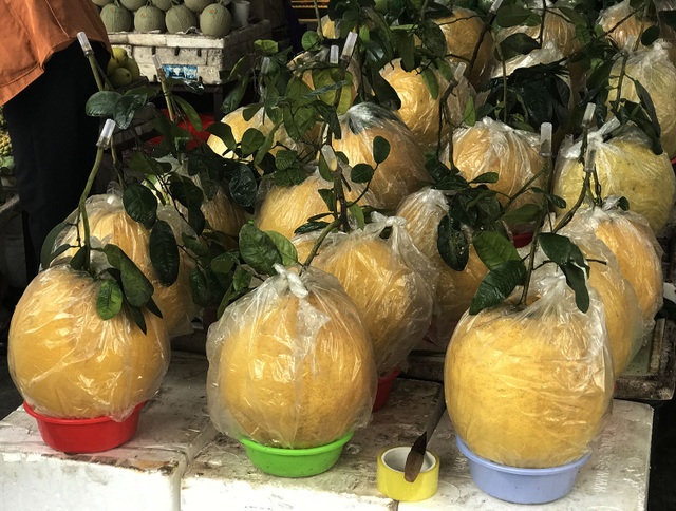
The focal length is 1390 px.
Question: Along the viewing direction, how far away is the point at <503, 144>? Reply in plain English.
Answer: 2.32 m from the camera.

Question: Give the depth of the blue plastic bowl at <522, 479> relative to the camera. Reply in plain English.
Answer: 1.87 m from the camera.

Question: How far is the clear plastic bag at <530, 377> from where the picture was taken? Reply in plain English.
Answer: Looks like 1.81 m.

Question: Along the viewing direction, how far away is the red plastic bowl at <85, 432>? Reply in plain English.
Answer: I'd estimate 1.99 m.

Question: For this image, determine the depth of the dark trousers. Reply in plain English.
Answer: Maybe 3.33 m.

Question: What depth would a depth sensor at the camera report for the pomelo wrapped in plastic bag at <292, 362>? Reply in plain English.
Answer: Somewhere near 1.85 m.

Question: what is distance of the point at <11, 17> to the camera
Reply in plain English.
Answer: 3.17 m from the camera.

